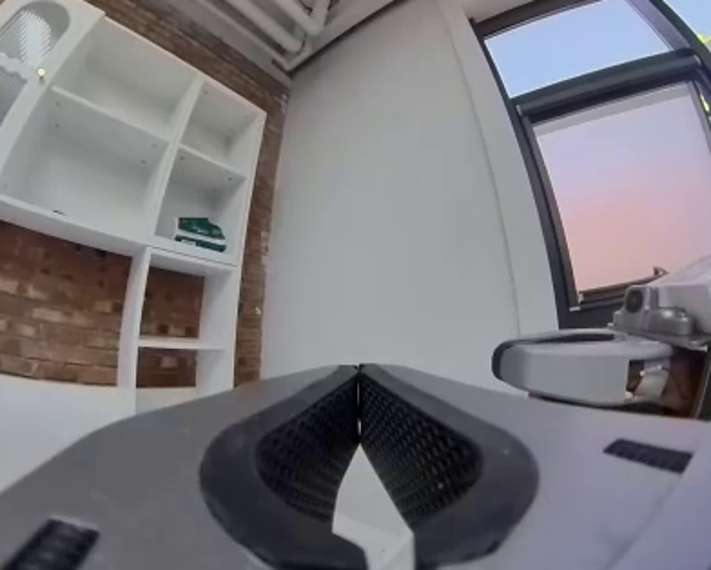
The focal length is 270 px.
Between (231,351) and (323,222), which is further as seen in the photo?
(323,222)

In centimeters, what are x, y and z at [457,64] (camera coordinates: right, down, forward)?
(42.4, -86.9, 83.4)

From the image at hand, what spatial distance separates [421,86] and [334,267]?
2.767 feet

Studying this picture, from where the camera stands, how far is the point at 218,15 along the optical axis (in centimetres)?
93.4

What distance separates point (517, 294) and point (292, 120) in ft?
5.02

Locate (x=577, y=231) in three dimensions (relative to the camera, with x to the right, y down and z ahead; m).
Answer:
(0.785, -0.154, 0.798)

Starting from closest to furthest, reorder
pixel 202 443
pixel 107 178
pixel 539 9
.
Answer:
pixel 202 443 < pixel 107 178 < pixel 539 9

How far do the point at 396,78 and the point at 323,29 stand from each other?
784 millimetres

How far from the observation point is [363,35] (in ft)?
3.96

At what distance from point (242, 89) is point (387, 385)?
5.789ft

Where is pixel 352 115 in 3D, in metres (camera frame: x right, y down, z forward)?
(-0.014, -0.805, 1.140)

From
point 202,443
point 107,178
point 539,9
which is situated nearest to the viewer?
point 202,443

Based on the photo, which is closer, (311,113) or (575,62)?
(575,62)

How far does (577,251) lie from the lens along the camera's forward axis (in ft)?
2.61

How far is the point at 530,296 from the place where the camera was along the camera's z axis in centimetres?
63.9

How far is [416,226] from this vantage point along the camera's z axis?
0.88 m

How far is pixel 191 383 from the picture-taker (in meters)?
1.01

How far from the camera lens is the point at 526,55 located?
88.3cm

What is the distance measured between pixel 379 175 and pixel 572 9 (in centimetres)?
139.8

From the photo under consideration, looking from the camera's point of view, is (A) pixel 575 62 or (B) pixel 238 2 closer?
(A) pixel 575 62

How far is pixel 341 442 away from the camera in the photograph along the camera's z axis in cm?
10.1

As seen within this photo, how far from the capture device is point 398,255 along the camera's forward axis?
0.91m

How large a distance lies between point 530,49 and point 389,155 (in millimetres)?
944
